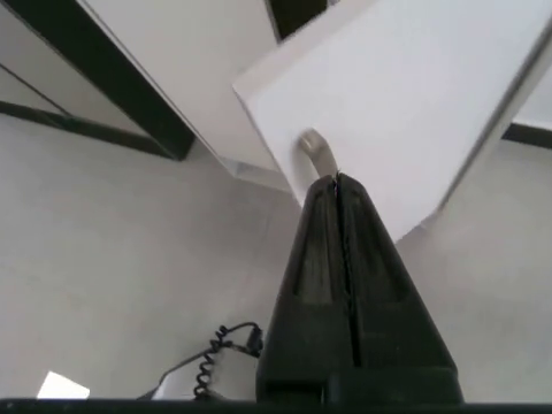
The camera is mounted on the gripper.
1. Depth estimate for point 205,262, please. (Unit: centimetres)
114.4cm
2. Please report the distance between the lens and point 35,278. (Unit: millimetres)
1269mm
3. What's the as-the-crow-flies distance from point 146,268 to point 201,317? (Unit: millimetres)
238mm
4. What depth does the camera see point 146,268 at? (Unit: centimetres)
118.5cm
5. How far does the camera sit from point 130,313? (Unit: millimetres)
1160mm
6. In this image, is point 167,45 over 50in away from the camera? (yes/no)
no
